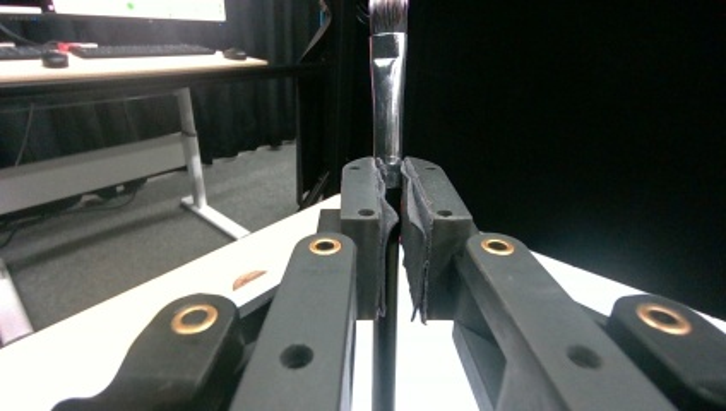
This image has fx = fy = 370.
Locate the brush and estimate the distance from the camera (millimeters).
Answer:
(386, 103), 99 mm
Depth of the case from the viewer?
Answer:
not in frame
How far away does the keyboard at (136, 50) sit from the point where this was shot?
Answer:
approx. 1203 mm
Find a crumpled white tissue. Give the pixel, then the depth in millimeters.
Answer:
not visible
